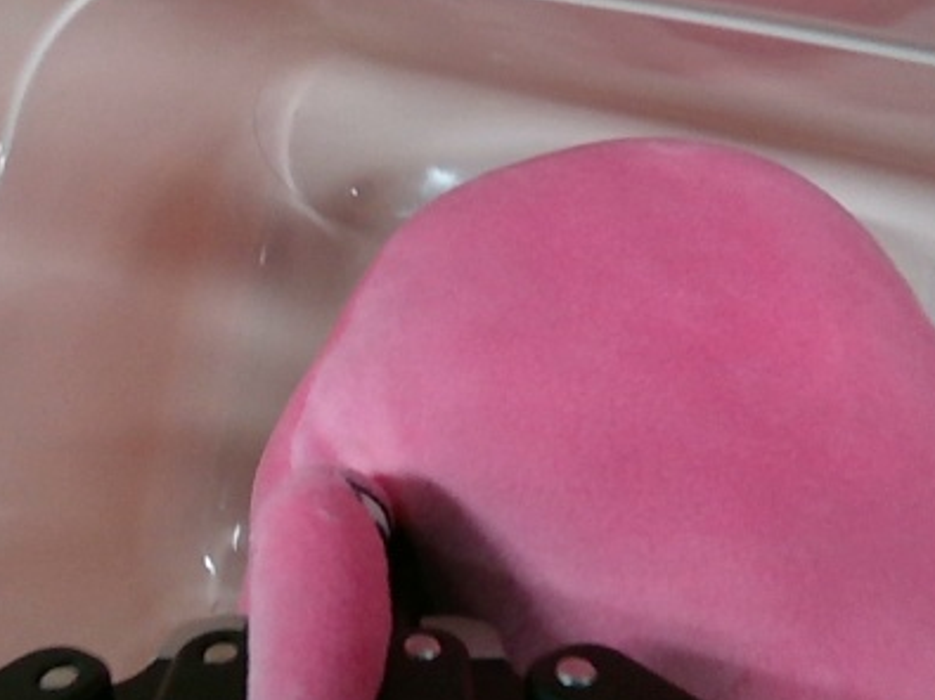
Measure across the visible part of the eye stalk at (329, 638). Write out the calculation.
True size ≈ 1.6 cm
Edges: (249, 638), (389, 638)
Size in the image = 389 - 249 = 140 px
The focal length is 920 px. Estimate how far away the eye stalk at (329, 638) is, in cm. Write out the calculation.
Depth = focal length * true size / size in the image = 920 * 1.6 / 140 = 10.5 cm
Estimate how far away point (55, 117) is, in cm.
21.5
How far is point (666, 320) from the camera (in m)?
0.149
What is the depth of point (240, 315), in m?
0.282
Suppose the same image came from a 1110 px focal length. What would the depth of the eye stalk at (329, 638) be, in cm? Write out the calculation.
Depth = focal length * true size / size in the image = 1110 * 1.6 / 140 = 12.7 cm
